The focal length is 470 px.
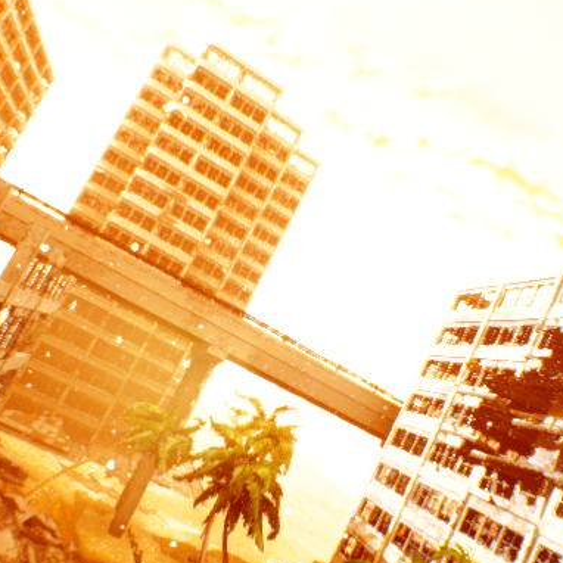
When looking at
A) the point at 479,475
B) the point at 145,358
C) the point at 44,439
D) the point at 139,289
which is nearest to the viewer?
the point at 479,475

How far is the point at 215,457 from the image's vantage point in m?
30.4

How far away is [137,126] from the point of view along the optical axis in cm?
5943

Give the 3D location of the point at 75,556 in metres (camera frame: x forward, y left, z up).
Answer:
(25.75, 12.34, -16.43)

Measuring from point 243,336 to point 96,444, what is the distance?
28.6 meters

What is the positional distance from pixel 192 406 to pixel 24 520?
123 ft

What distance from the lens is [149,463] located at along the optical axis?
3765 centimetres

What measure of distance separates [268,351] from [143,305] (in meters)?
10.5

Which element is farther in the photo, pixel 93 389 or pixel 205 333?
pixel 93 389

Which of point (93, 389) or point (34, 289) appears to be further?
point (93, 389)

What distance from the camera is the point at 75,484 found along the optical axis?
39.1 metres

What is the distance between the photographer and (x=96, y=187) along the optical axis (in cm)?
5695

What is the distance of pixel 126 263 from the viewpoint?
116 ft

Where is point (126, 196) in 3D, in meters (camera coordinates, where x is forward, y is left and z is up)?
(52.88, 17.49, 9.17)

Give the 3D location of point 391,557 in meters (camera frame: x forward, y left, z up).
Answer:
(29.43, -7.12, -18.13)

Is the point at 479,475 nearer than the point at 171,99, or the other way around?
the point at 479,475

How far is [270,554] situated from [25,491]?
28.7 m

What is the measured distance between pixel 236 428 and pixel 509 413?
2435cm

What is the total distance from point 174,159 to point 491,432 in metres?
43.0

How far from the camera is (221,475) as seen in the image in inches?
1274

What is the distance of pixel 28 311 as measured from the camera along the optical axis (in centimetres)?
2025

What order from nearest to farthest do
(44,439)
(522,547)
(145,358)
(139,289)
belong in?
(522,547)
(139,289)
(44,439)
(145,358)

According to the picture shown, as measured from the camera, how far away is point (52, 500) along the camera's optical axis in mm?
33011
